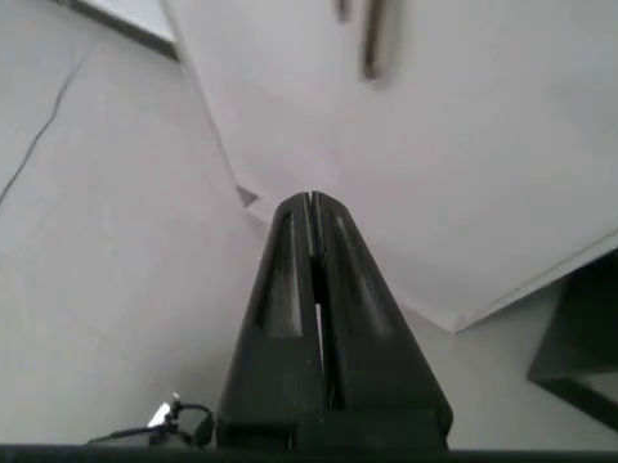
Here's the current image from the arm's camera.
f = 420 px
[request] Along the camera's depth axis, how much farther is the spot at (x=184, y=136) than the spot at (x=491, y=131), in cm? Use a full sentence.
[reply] Behind the spot at (x=491, y=131), at a greater camera distance, sits the spot at (x=184, y=136), by 77.5cm.
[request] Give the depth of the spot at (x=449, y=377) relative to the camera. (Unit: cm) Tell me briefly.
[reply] The spot at (x=449, y=377) lies at roughly 84.7cm from the camera.
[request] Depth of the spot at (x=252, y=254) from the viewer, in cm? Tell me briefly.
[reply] The camera depth at the spot at (x=252, y=254) is 95.3cm.
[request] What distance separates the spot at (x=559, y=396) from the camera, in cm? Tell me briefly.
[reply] The spot at (x=559, y=396) is at a depth of 82.1cm.
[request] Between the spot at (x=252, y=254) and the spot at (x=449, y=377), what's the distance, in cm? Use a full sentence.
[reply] The Euclidean distance from the spot at (x=252, y=254) to the spot at (x=449, y=377) measures 48.0cm.
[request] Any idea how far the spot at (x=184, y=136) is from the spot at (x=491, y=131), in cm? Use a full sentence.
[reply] The distance of the spot at (x=184, y=136) from the spot at (x=491, y=131) is about 91.6cm.
